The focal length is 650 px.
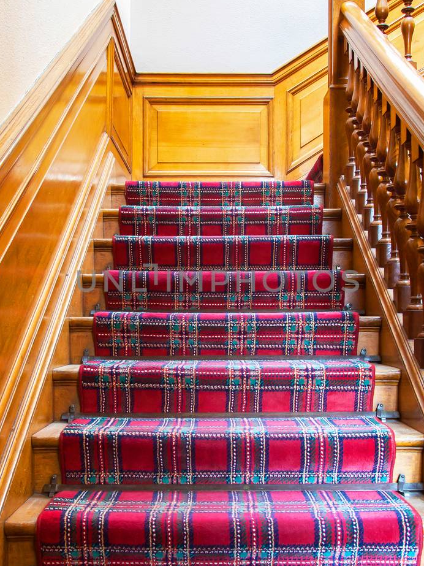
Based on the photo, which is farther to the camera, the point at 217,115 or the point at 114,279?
the point at 217,115

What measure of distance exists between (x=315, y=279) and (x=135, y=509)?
1.00 meters

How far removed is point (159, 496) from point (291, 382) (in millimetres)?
451

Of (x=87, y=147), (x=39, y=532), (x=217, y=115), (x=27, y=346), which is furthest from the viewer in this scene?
(x=217, y=115)

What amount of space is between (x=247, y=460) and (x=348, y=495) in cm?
24

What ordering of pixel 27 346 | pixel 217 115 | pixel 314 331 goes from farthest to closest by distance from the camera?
pixel 217 115 → pixel 314 331 → pixel 27 346

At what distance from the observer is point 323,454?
4.97 ft

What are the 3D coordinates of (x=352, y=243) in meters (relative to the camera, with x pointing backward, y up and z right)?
(-2.22, 0.14, 0.48)

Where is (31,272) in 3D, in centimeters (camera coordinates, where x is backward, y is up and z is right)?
(-162, 3, -45)

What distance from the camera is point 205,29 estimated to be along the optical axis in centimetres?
393

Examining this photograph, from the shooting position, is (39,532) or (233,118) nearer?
(39,532)

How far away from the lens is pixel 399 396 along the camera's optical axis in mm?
1709

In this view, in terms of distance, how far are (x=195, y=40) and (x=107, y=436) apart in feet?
9.94

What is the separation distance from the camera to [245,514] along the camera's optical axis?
4.43 feet

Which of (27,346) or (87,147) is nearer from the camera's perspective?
(27,346)

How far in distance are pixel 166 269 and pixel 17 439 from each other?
993mm

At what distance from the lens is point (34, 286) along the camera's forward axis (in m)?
1.66

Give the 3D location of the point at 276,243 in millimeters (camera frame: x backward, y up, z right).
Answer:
(-2230, 134, 221)

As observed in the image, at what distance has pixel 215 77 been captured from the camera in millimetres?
3760

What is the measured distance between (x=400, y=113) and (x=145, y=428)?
1.02 m

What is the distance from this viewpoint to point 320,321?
75.1 inches

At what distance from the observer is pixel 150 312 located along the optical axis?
2.09 metres

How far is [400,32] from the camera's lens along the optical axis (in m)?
3.68
